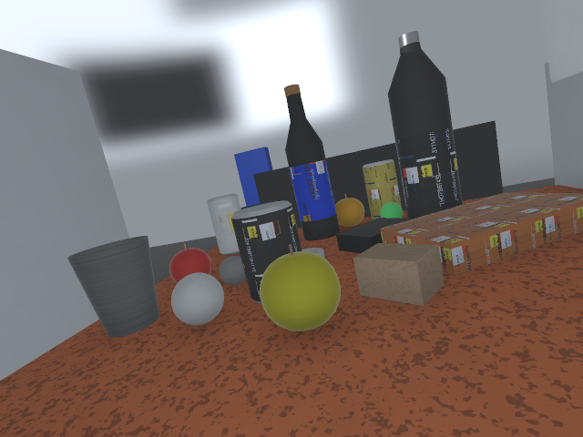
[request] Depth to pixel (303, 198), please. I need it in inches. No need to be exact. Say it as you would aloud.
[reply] twenty-four inches
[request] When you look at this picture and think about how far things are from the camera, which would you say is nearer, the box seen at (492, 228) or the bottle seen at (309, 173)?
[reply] the box
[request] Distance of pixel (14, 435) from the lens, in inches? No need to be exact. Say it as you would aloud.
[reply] nine inches
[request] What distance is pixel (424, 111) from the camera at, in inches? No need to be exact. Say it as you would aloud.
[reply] nineteen inches
